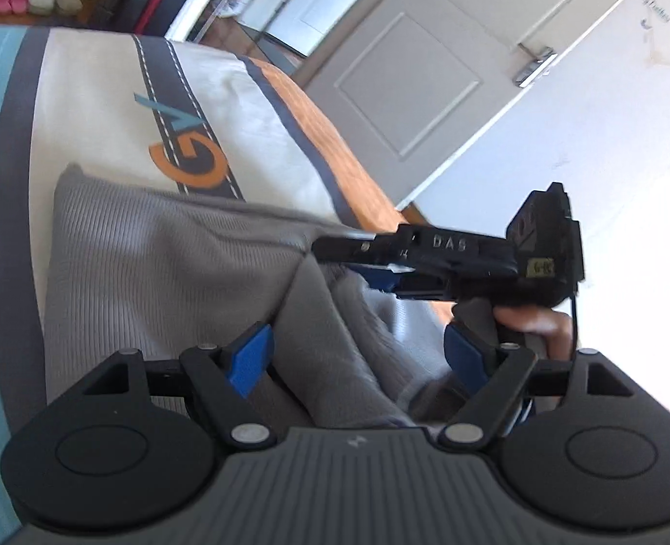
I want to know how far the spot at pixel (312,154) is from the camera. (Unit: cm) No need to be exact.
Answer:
roughly 45 centimetres
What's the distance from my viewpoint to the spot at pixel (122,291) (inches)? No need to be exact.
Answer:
roughly 7 inches
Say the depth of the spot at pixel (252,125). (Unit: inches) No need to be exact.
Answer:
roughly 16 inches
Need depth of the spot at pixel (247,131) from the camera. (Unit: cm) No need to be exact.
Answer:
roughly 39 centimetres
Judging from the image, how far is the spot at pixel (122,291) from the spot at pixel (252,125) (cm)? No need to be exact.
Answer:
roughly 30 centimetres
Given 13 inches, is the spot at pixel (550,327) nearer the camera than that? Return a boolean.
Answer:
true
